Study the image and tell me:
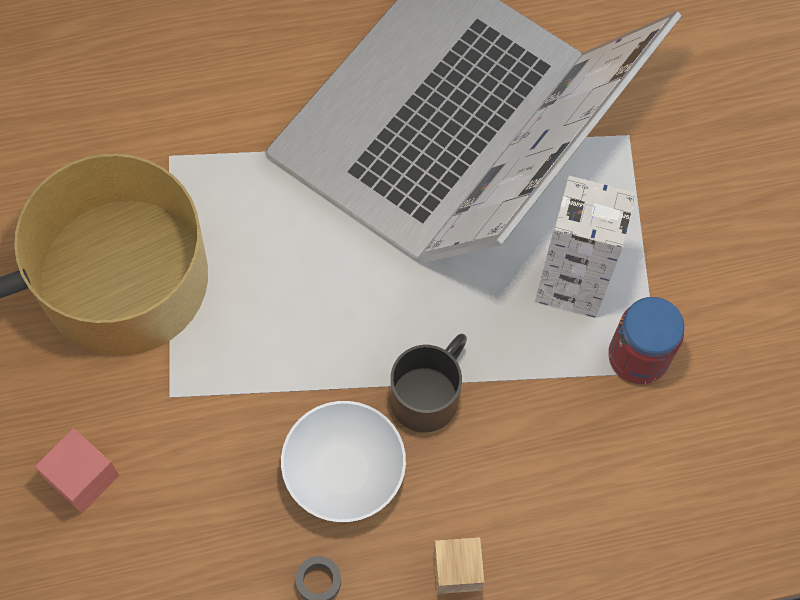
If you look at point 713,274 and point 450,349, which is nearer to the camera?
point 450,349

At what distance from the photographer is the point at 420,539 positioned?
5.308ft

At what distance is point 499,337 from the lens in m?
1.701

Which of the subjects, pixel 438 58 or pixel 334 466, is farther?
pixel 438 58

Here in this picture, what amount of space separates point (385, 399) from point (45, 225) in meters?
0.433

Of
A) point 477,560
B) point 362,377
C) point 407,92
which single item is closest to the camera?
point 477,560

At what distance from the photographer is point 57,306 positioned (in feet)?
5.587

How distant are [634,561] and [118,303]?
25.44 inches

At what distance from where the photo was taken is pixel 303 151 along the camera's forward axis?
1.770 meters

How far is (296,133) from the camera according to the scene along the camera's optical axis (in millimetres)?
1778

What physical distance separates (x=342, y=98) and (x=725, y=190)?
18.53 inches

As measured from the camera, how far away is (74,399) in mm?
1670

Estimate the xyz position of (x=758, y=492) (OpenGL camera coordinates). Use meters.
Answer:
(0.395, -0.212, -1.642)

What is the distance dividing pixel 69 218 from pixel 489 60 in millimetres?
538

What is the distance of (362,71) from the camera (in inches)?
71.27

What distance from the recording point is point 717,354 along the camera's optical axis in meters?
1.700

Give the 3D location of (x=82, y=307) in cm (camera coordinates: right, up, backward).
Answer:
(-36.3, -0.9, -170.3)
